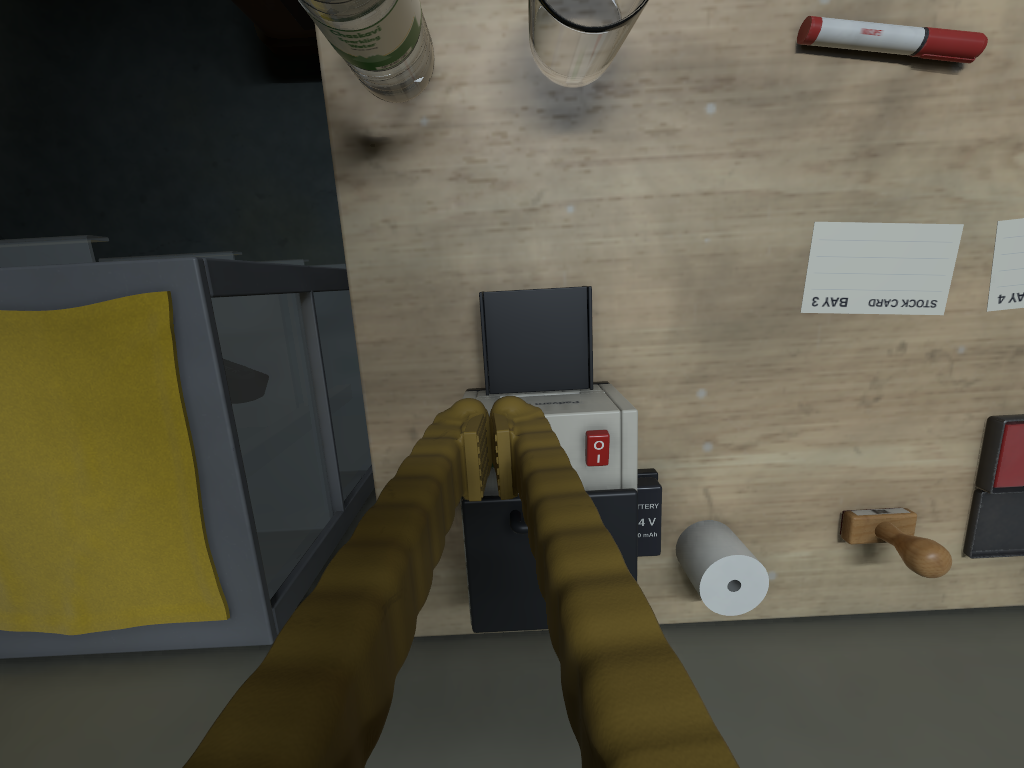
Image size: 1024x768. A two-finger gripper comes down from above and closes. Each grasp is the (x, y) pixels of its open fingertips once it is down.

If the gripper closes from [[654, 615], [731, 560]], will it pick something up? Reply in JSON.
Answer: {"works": false, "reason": "finger_hits_object"}

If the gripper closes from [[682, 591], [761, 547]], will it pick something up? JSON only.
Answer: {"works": true}

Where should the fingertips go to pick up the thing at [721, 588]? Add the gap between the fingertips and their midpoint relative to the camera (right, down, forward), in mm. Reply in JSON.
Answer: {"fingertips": [[681, 588], [755, 539]], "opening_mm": 82, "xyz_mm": [192, 167, 423]}

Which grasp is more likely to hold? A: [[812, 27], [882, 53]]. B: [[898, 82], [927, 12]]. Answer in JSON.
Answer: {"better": "B", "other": "too_narrow"}

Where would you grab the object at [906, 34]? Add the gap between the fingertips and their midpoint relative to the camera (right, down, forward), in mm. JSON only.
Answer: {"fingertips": [[877, 71], [890, 15]], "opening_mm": 39, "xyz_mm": [287, -263, 352]}

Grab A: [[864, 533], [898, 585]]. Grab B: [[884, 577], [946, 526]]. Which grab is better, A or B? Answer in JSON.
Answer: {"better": "B", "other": "slips"}

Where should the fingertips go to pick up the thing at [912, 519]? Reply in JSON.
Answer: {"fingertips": [[871, 552], [947, 538]]}

